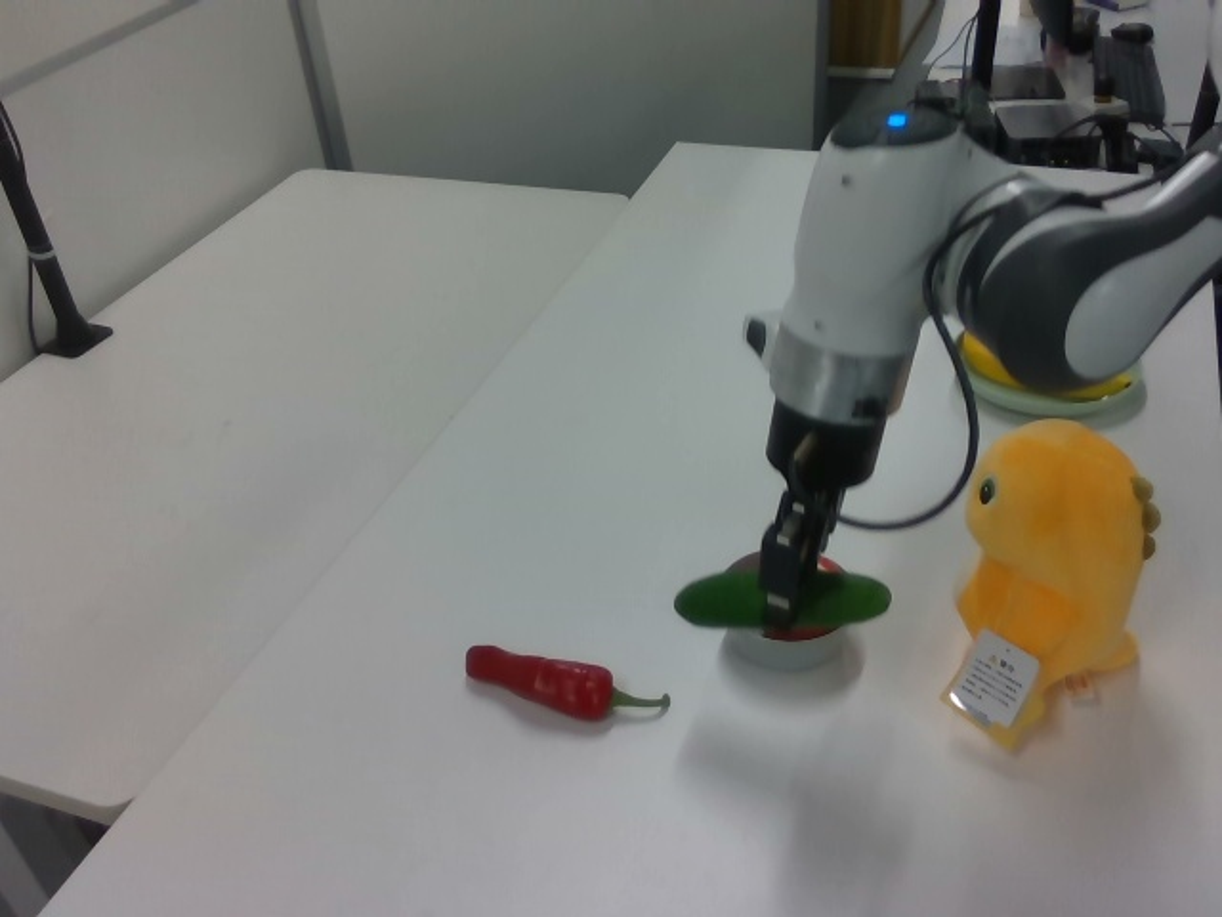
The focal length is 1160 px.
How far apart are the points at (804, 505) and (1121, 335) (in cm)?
22.5
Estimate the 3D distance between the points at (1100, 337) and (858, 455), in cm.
17.3
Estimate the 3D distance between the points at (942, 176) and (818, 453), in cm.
18.9
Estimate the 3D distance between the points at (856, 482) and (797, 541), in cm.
5.6
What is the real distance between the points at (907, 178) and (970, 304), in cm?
8.8
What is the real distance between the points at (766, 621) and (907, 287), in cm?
26.9
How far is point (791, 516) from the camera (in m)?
0.77
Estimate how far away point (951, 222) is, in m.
0.70
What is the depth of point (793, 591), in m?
0.79
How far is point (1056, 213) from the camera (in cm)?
66.0
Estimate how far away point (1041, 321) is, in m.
0.64
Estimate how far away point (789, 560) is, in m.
0.76
